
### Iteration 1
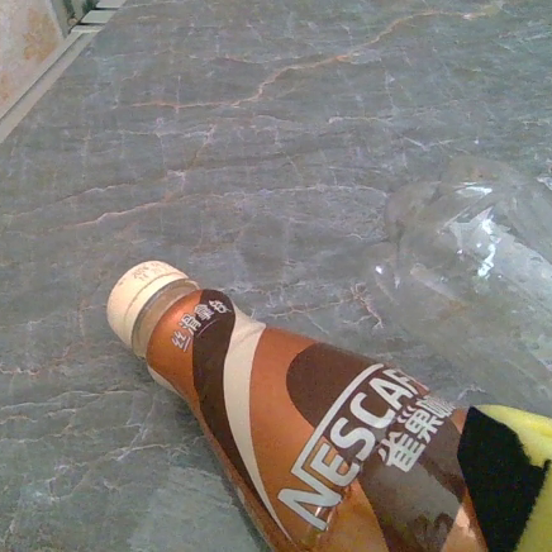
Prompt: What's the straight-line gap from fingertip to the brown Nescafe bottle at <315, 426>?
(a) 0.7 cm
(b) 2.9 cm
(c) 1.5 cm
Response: b


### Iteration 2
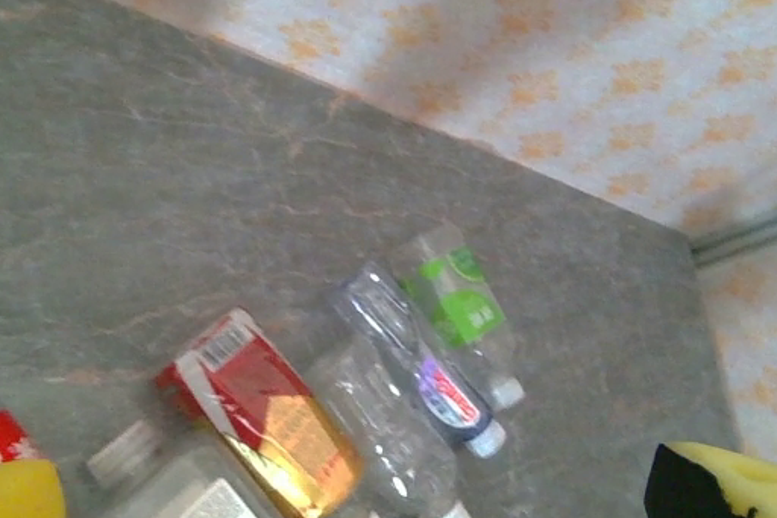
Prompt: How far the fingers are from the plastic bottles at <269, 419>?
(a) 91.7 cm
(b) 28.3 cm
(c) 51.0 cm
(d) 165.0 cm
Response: b

